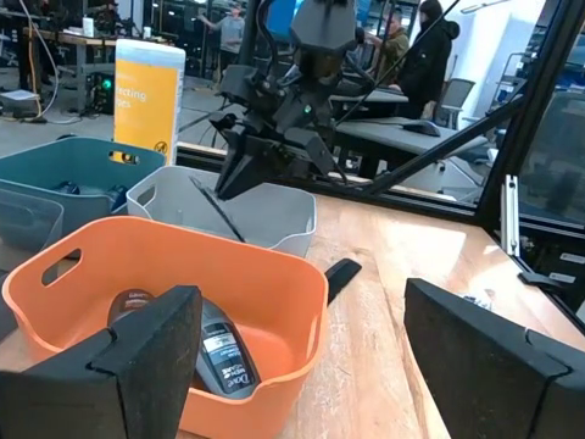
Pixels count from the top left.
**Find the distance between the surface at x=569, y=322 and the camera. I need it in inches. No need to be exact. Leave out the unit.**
20

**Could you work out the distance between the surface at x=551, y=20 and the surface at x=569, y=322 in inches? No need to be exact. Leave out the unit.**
19

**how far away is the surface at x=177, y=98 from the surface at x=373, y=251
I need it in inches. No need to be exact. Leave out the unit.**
15

